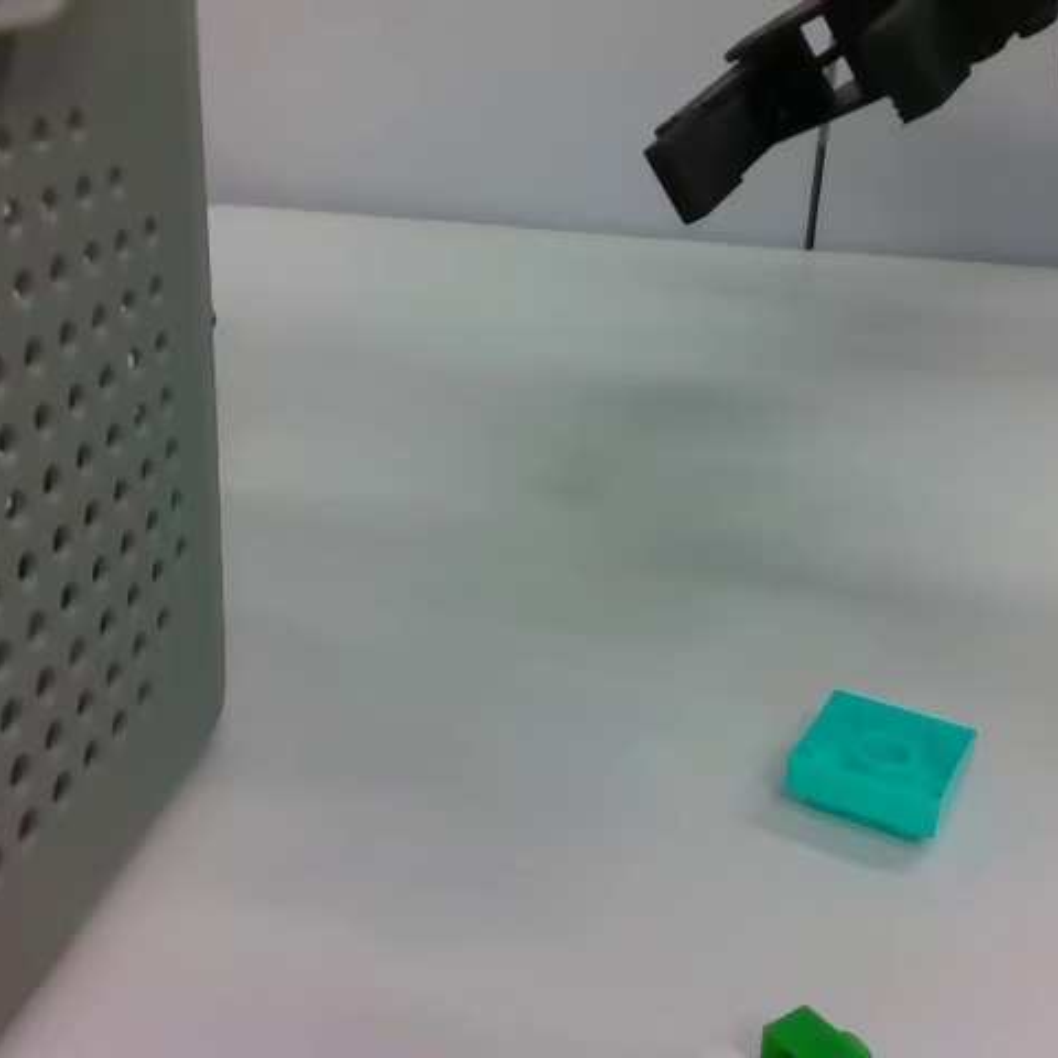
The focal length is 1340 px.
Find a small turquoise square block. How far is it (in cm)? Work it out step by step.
Pixel: (878, 761)
Endpoints: (802, 737), (951, 789)
Span in the image = √((951 − 802)² + (789 − 737)²) = 158 px
True span ≈ 3.1 cm
Depth = focal length × true span / span in the image = 1340 × 3.1 / 158 = 26.3 cm
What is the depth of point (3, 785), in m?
0.203
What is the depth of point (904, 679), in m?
0.333
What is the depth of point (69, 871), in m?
0.228
